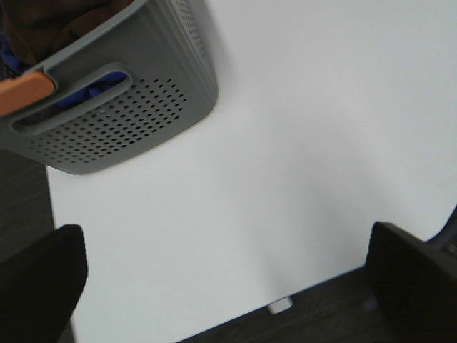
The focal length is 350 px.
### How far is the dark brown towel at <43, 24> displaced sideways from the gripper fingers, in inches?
8.2 inches to the left.

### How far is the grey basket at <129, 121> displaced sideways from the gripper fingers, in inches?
4.0 inches to the left.

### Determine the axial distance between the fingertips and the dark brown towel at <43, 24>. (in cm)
About 34.3 centimetres.

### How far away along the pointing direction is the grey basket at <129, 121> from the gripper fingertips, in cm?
About 26.8 centimetres.

